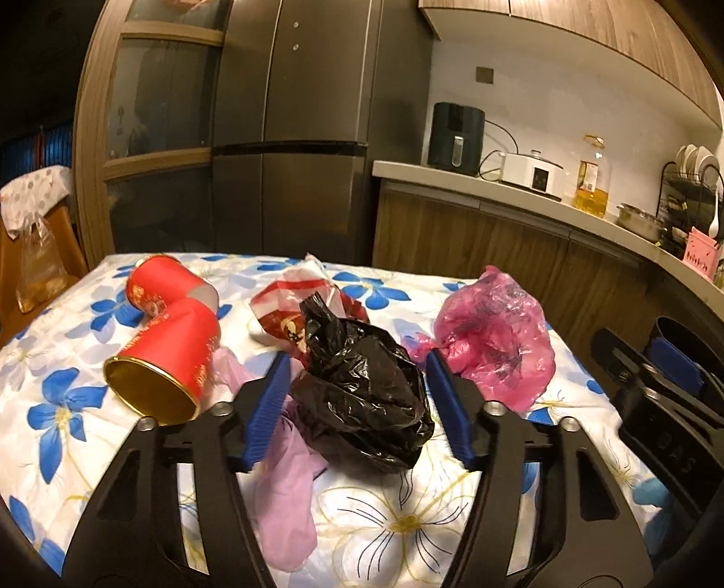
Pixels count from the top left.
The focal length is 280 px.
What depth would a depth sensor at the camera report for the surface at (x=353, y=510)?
11.3 cm
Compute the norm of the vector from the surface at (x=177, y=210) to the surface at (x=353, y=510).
126.2 cm
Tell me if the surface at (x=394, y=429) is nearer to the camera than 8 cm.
nope
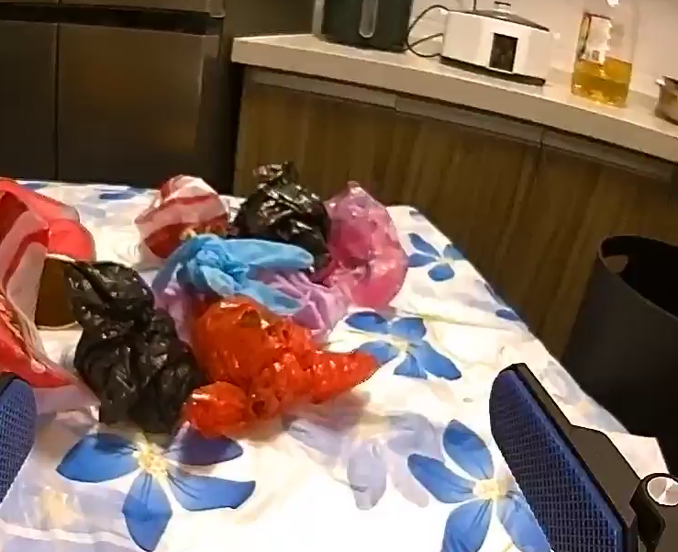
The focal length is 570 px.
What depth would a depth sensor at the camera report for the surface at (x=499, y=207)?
108.5 cm
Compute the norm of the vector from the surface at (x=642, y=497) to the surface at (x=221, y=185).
119.4 cm
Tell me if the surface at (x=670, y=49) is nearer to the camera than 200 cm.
yep
